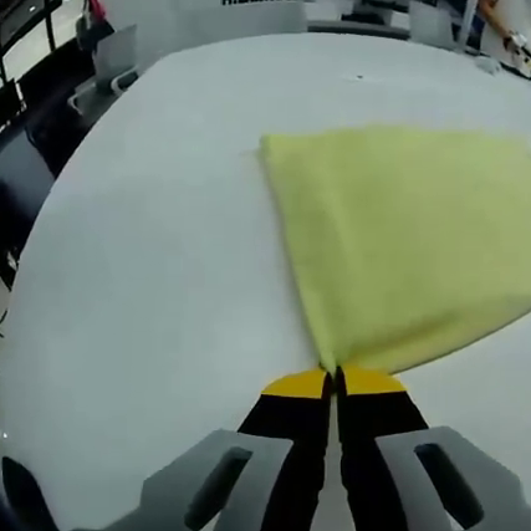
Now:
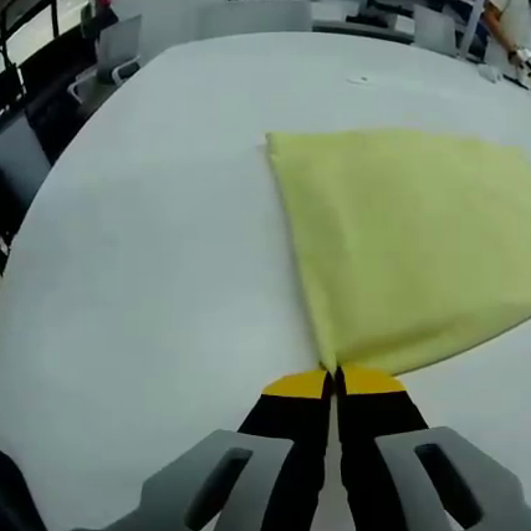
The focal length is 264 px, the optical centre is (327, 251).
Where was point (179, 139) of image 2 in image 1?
[177, 147]
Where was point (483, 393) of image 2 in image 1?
[485, 390]
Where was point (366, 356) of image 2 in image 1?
[365, 355]
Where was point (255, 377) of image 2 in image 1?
[254, 378]
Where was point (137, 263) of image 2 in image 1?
[138, 270]
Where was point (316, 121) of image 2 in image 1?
[311, 121]
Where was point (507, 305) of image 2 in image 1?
[509, 298]
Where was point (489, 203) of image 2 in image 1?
[488, 195]
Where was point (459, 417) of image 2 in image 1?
[461, 414]
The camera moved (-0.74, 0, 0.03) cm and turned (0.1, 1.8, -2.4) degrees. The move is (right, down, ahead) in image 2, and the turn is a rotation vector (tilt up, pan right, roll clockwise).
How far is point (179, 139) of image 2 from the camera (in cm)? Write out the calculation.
In image 1: (177, 147)
Lens distortion: too large to triangulate
Estimated depth ≈ 22.4 cm
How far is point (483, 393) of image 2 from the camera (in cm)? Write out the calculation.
In image 1: (485, 390)
Lens distortion: too large to triangulate
Estimated depth ≈ 11.9 cm
